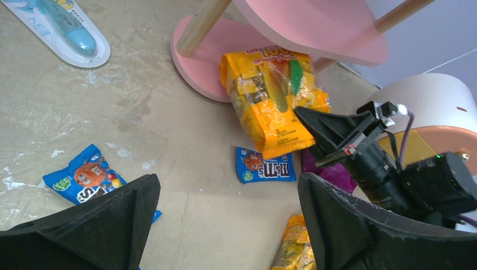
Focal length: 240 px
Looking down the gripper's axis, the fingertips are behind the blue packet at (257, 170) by 6 inches.
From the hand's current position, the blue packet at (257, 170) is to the right.
